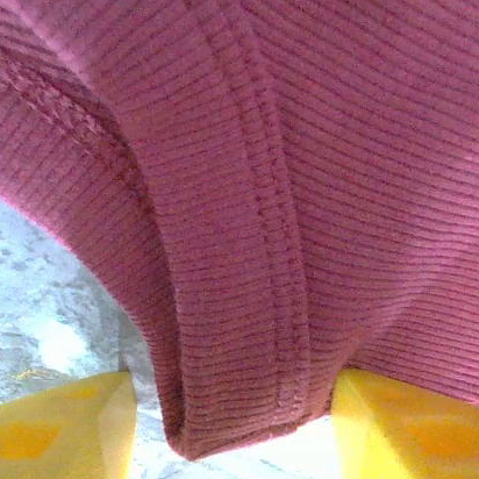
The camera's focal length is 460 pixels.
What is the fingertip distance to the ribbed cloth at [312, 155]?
Approximately 0.053 metres
